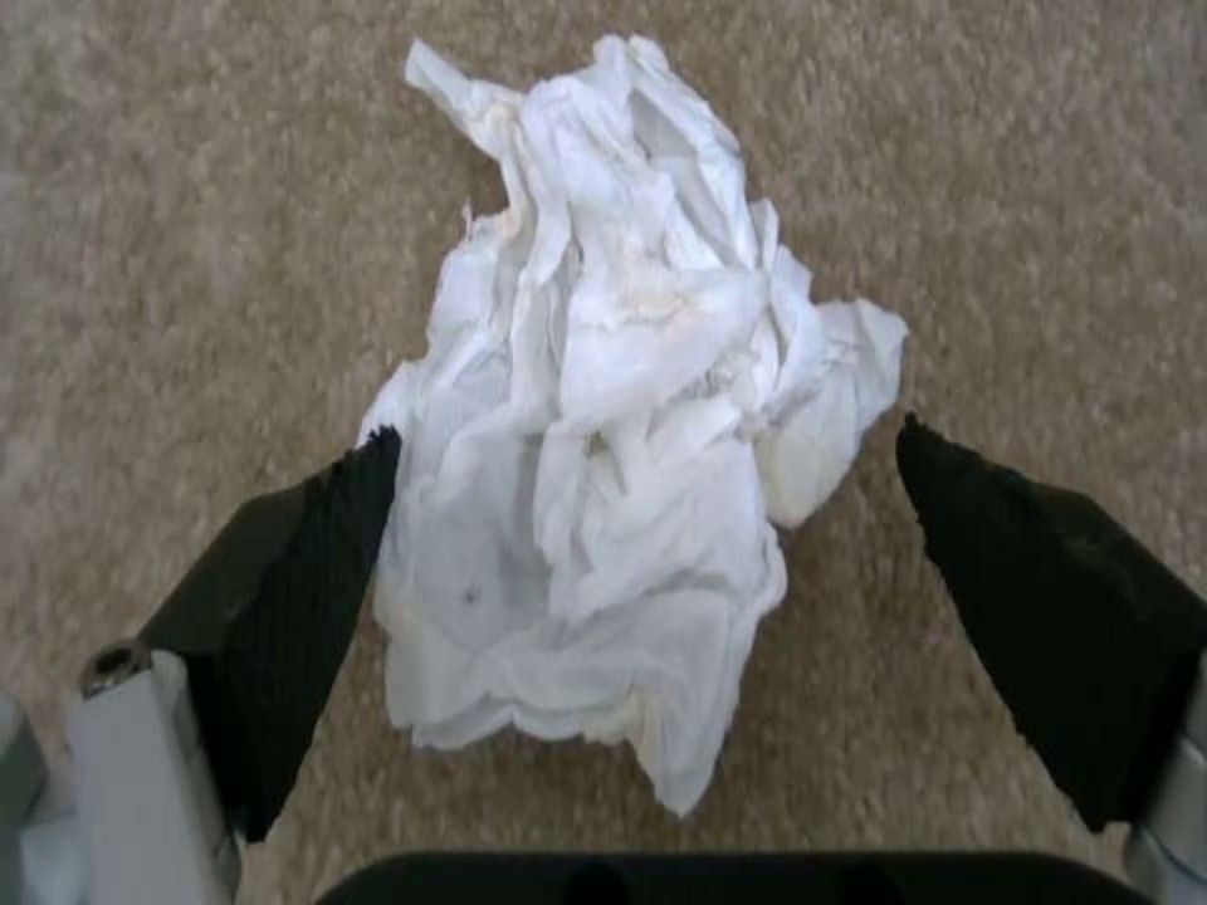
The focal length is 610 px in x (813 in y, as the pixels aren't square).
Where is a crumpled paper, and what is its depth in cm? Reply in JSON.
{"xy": [604, 415], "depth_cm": 11.2}
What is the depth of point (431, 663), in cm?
10.4
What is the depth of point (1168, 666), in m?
0.068
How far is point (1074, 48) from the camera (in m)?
0.149
